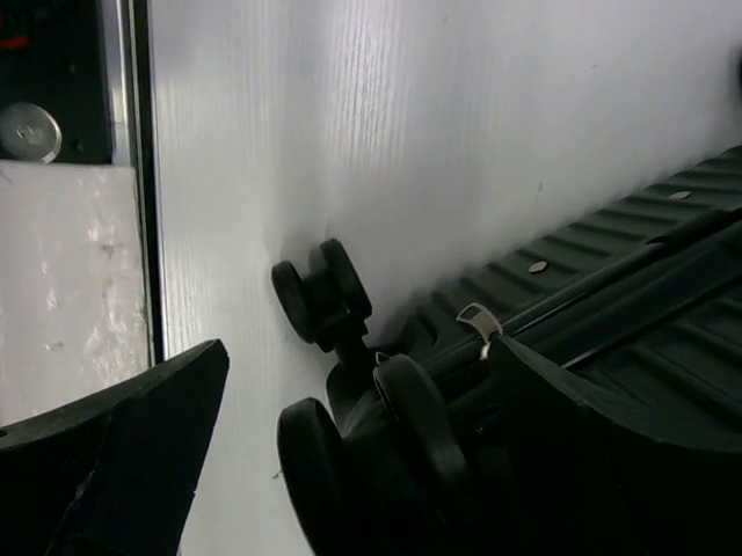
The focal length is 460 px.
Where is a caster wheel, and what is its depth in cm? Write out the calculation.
Location: (336, 257)
Opposite edges: (327, 240), (365, 318)
Size in the image = sqrt((365 - 327)^2 + (318 - 240)^2) = 87 px
Actual size ≈ 5.1 cm
Distance from the camera = focal length * actual size / size in the image = 460 * 5.1 / 87 = 27.0 cm
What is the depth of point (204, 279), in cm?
28.9
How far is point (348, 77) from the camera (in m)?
0.28
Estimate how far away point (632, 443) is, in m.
0.07
